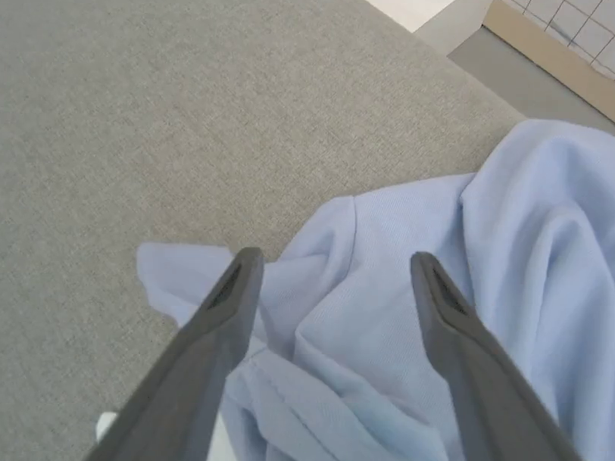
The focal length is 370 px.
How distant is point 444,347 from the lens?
0.08m

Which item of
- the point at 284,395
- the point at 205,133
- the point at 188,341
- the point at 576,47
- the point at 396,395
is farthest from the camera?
the point at 576,47

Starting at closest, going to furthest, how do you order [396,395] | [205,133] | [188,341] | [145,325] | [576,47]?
1. [188,341]
2. [396,395]
3. [145,325]
4. [205,133]
5. [576,47]

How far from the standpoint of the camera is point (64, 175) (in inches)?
8.95

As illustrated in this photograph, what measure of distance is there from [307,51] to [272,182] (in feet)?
0.35

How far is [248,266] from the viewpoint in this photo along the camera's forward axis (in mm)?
96

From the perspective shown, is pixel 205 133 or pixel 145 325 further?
pixel 205 133

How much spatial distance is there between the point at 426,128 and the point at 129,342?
0.21 meters

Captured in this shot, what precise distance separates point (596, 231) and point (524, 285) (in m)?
0.05

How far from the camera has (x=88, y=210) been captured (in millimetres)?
219

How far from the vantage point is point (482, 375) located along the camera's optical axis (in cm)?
6.8

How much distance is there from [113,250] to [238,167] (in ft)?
0.28

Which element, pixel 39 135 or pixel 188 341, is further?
pixel 39 135

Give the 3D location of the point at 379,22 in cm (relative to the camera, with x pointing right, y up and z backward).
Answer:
(5.5, 15.7, -27.6)

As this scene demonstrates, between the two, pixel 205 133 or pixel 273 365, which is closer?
pixel 273 365

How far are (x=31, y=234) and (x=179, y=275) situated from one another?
109 mm

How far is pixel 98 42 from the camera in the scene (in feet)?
0.86

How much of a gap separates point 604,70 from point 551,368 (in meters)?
0.67

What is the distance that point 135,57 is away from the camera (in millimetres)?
256

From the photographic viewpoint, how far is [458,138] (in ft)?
0.78

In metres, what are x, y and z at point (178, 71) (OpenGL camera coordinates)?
(-0.087, 0.107, -0.251)

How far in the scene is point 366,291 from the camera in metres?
0.17

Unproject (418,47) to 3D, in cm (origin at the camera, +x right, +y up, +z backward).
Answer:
(8.2, 13.5, -26.8)
